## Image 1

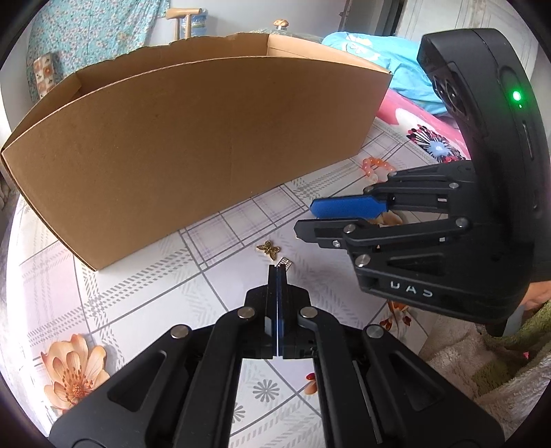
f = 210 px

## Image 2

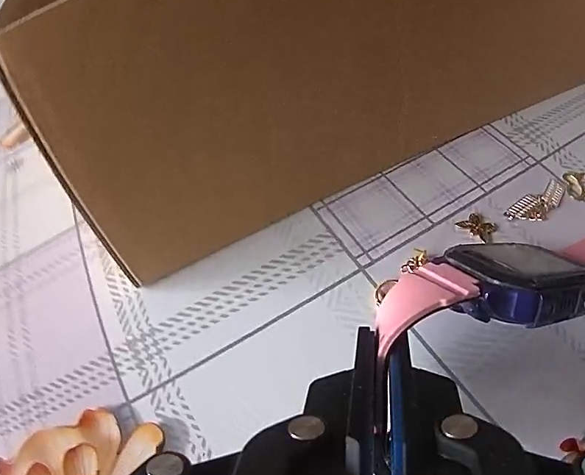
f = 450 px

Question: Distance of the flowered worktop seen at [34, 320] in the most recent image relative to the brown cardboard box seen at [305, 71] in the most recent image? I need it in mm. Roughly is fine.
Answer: about 157 mm

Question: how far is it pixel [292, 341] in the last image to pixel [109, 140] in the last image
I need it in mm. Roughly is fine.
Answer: about 91 mm

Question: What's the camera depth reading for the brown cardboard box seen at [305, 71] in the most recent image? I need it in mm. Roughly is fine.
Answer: about 141 mm

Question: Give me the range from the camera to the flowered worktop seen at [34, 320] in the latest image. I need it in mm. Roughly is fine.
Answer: about 180 mm

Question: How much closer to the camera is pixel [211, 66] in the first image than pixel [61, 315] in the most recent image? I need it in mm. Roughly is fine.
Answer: 108 mm

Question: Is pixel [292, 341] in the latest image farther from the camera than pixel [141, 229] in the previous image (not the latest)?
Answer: yes

